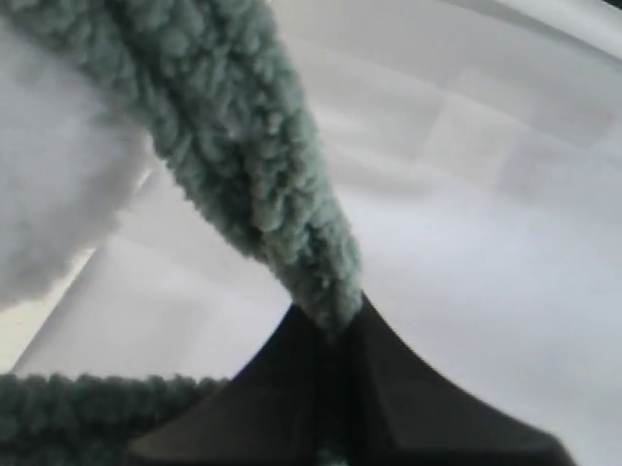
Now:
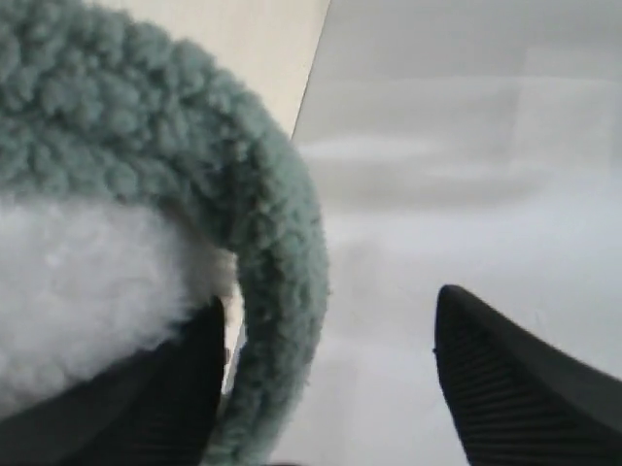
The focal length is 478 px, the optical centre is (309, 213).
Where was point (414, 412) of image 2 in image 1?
hidden
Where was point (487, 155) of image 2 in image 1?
[397, 151]
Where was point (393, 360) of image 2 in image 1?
[255, 314]
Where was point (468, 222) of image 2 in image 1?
[363, 207]
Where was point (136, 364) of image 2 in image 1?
on the gripper
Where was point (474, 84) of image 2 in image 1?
[406, 84]
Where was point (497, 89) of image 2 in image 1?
[423, 95]
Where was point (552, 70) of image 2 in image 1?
[474, 95]
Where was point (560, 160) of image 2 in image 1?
[456, 175]
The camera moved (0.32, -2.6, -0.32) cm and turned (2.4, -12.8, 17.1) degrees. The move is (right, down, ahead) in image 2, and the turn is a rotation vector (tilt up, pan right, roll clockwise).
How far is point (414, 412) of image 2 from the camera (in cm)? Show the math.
Same point in image 1: hidden, so can't triangulate
Depth ≈ 40.5 cm
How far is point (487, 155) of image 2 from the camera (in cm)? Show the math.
Same point in image 1: (397, 151)
Lens distortion: small
Without the rotation = (397, 151) rotated by (-2.4, 12.8, -17.1) degrees = (490, 127)
Shift in y = 127 - 155 = -28 px
Pixels from centre = 127 - 213 = -86 px
Depth = (focal length × move down - pixels from centre × move ahead) / shift = (478 × (-2.6) - (-86) × (-0.32)) / (-28) = (-1242.8 - 27.52) / (-28) = -1270.32 / (-28) = 45.4 cm
